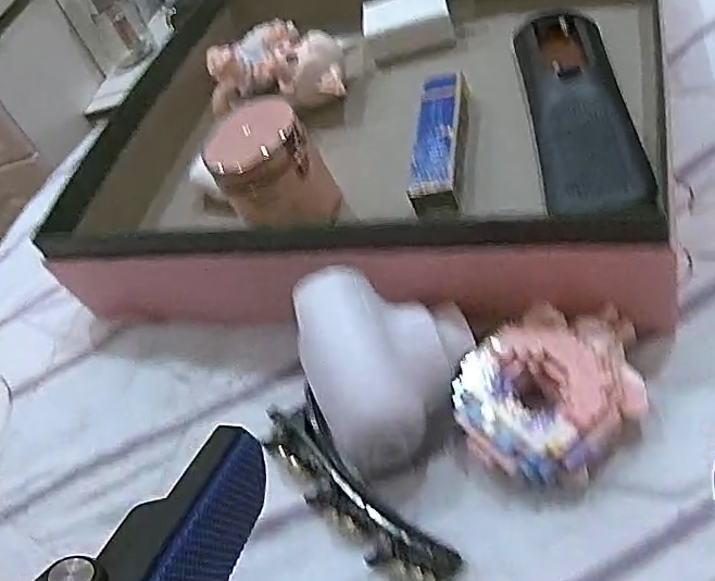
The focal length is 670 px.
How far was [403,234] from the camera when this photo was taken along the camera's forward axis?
214 mm

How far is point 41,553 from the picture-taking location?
25.8 cm

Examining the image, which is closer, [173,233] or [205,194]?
[173,233]

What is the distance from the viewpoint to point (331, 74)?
340 millimetres

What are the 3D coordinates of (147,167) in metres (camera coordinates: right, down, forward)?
(-0.123, -0.069, 0.370)

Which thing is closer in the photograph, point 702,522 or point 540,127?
point 702,522

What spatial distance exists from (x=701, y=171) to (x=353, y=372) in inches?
6.53

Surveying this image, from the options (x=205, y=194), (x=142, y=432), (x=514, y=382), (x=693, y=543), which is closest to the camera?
(x=693, y=543)

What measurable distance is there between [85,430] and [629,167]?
0.869ft

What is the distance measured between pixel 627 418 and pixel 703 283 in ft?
0.22

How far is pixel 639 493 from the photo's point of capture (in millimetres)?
186

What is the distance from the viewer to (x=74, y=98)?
1159mm

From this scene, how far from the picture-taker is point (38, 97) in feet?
3.53

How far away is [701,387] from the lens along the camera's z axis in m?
0.20

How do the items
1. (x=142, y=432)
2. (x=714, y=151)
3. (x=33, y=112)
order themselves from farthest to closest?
(x=33, y=112) > (x=142, y=432) > (x=714, y=151)

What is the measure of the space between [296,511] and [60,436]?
13.7 cm

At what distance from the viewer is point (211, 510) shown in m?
0.10

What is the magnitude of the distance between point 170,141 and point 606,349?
28.8 centimetres

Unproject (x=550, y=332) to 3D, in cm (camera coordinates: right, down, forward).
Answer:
(6.2, 1.4, 20.9)

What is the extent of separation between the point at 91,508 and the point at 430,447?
0.15m

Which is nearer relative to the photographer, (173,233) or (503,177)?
(173,233)

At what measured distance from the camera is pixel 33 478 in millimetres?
285

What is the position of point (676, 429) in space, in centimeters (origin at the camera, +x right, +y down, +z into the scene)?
(10.0, 4.6, 19.3)
